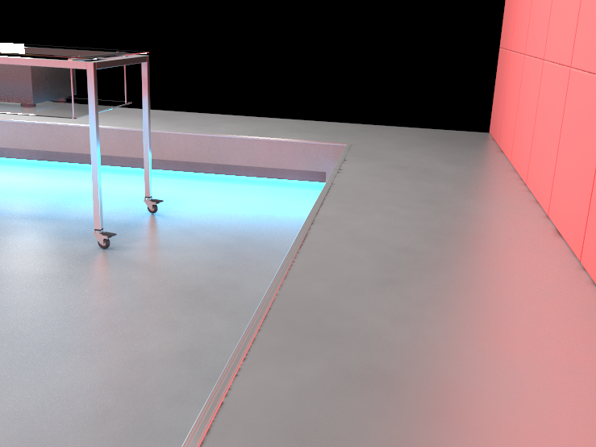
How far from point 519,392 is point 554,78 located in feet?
5.31

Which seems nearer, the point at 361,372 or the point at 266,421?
the point at 266,421

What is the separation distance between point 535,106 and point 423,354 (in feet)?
5.94

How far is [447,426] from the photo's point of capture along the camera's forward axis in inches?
44.3

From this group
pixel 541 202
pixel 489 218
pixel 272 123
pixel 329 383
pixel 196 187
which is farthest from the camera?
pixel 272 123

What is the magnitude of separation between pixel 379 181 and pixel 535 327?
1.42 meters

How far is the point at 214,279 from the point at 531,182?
1.30 m

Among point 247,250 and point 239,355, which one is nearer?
point 239,355

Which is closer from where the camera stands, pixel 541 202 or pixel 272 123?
pixel 541 202

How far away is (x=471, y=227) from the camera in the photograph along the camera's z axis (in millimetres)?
2269

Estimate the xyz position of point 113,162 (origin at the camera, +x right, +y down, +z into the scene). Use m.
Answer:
(-1.05, -0.34, 4.11)

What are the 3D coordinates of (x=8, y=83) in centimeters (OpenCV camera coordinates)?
(-108, -52, 274)

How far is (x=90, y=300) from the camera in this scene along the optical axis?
2211mm

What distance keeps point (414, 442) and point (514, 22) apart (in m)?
3.07

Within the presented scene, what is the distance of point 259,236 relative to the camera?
2933mm

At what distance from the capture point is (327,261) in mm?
1889

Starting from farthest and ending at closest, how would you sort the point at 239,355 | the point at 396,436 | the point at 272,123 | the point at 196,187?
the point at 272,123 → the point at 196,187 → the point at 239,355 → the point at 396,436

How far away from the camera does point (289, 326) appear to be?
1476mm

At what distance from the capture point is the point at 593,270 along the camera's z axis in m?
1.82

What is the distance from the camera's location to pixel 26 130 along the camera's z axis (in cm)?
393

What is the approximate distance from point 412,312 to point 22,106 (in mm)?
1871

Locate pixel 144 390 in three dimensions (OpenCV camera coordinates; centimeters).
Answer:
(-36, 40, 170)

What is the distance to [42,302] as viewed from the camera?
7.17 ft
